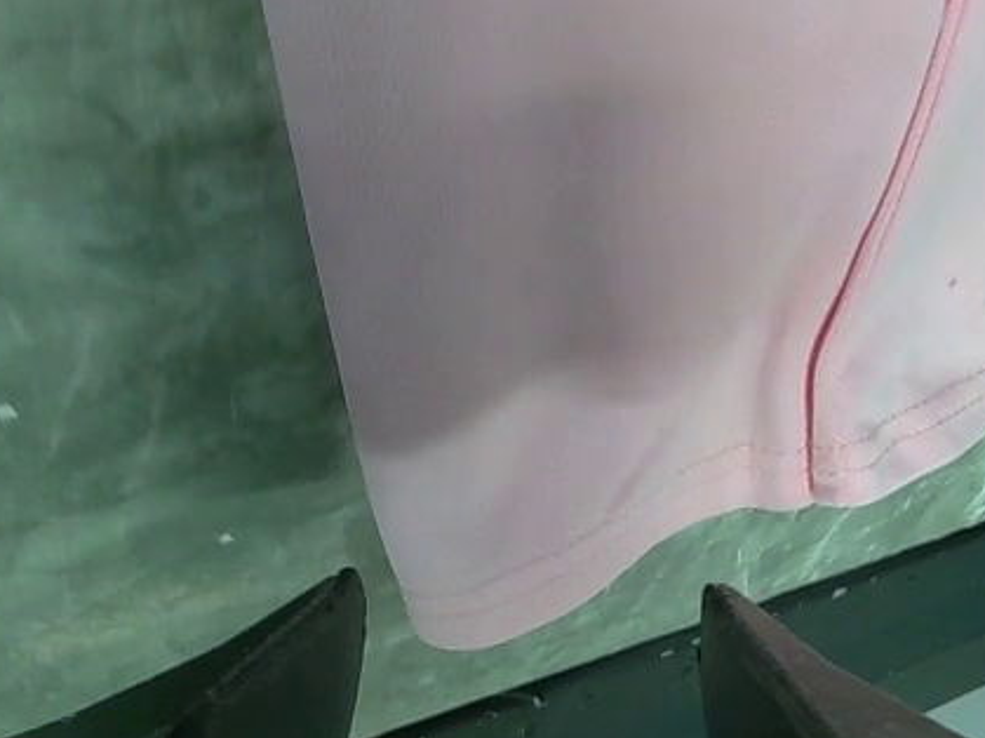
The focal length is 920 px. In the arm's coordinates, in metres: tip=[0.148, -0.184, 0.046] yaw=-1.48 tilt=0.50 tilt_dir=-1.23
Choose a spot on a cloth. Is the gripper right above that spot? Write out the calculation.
Cloth: at (706, 215)
Going straight down, the gripper lands at: (444, 463)
Error right in the picture ≈ 0.053 m
Error up in the picture ≈ 0.038 m
Picture right, in the arm's axes = (cos(yaw), sin(yaw)) = (cos(-1.48), sin(-1.48)) = (0.091, -0.996)
Picture up, in the arm's axes = (-sin(yaw), cos(yaw)) = (0.996, 0.091)
Move = error right * picture right + error up * picture up = 0.053 * (0.091, -0.996) + 0.038 * (0.996, 0.091) = (0.043, -0.049) m
New position = tip + move = (0.148, -0.184) + (0.043, -0.049) = (0.191, -0.233) m
Distance to move = sqrt(0.043^2 + (-0.049)^2) = 0.065 m
Lined up (within 0.02 m)? 0.065 >= 0.02, so no
